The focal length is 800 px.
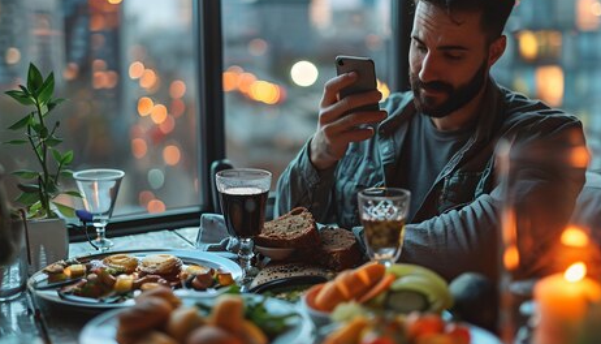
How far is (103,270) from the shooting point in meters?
1.46

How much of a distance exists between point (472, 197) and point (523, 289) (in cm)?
88

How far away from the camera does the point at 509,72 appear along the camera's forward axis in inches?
121

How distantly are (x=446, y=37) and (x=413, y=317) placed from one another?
1083 mm

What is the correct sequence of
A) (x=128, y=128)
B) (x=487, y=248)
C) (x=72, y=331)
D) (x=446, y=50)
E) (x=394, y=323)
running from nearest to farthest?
(x=394, y=323) < (x=72, y=331) < (x=487, y=248) < (x=446, y=50) < (x=128, y=128)

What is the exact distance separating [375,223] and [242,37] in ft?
4.26

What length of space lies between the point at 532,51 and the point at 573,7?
230mm

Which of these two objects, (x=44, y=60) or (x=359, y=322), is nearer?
(x=359, y=322)

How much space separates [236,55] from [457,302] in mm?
1443

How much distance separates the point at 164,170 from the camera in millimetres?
2482

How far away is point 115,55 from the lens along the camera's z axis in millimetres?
2360

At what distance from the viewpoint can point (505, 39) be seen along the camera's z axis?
2.10 m

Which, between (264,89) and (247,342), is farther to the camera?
(264,89)

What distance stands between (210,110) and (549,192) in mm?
1186

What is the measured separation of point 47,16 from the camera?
2.22 metres

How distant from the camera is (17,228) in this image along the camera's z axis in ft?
4.82

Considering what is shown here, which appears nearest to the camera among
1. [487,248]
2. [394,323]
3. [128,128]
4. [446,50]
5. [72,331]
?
[394,323]

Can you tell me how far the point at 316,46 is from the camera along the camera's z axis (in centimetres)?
266

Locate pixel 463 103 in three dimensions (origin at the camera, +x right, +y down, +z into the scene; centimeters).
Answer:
(42, -17, 203)

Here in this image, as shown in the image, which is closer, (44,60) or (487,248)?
(487,248)

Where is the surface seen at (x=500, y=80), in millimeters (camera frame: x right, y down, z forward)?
(764, -351, 3037)

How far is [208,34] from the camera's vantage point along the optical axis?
7.77 feet

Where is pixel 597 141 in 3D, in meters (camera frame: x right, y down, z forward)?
(1.17, -0.12, 3.12)
